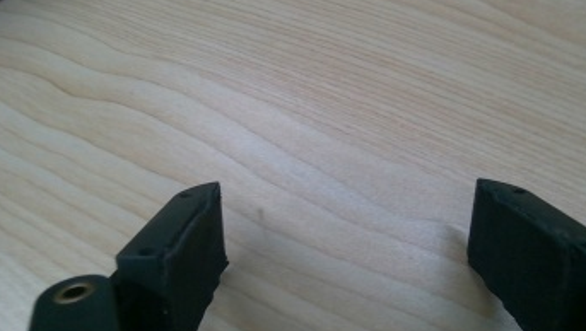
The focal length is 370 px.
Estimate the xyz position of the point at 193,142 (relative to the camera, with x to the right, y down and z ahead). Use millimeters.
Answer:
(-35, -8, 134)

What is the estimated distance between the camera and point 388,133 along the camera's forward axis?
127 mm

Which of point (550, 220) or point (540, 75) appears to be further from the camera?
point (540, 75)

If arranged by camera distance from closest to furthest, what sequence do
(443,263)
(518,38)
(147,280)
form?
(147,280) < (443,263) < (518,38)

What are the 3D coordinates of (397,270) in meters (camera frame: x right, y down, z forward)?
(0.030, 0.030, 0.103)

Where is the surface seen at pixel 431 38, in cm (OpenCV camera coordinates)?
(5.7, -5.2, 14.9)

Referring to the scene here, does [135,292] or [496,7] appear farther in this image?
[496,7]

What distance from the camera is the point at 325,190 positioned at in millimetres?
118

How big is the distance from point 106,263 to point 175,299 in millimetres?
62

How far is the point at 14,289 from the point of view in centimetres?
11.3

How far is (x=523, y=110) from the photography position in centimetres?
12.6

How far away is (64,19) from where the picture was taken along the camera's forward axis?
0.590 feet

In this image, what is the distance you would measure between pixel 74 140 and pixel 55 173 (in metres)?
0.014

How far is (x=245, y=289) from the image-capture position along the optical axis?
10.5cm

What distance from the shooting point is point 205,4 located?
176 mm

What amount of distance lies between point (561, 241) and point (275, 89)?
10.7cm

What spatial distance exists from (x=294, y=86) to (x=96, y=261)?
8.9 centimetres

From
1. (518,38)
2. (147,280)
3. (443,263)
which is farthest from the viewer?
(518,38)

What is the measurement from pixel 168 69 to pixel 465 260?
13.1 cm

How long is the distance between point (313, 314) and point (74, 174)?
0.311 feet

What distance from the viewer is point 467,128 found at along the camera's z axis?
0.409ft

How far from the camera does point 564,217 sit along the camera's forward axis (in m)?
0.066

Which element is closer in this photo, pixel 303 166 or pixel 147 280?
pixel 147 280
